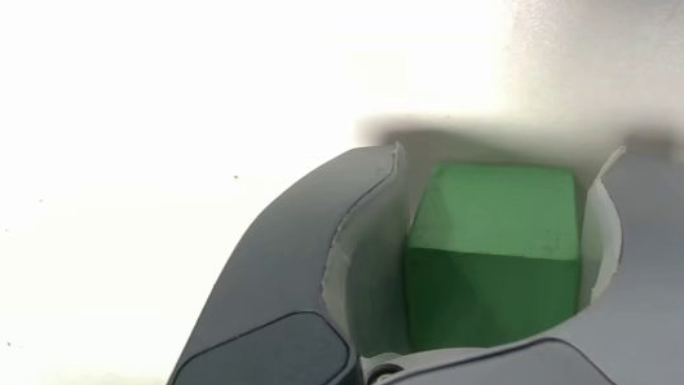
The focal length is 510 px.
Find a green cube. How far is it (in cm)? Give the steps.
Position in the image: (493, 255)
Endpoints: (405, 258), (579, 251)
Size in the image = √((579 - 405)² + (258 - 251)²) = 174 px
True size ≈ 3.8 cm
Distance = focal length × true size / size in the image = 510 × 3.8 / 174 = 11.1 cm
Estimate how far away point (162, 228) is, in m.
0.192
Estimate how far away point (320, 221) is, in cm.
9.1
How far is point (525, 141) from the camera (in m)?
0.139
